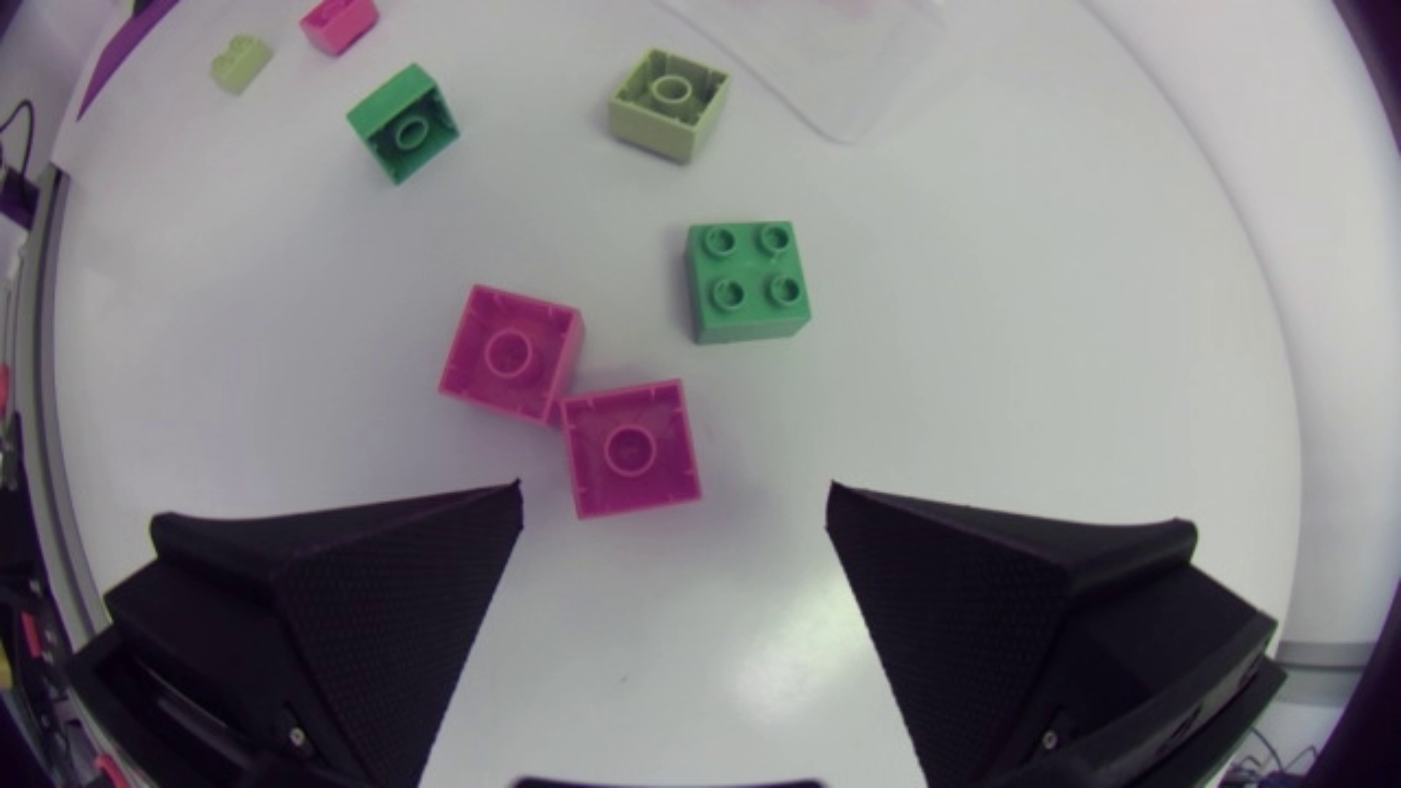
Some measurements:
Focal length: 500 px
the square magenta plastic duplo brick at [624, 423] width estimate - 3.1 centimeters.
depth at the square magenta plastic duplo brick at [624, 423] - 12.5 centimeters.
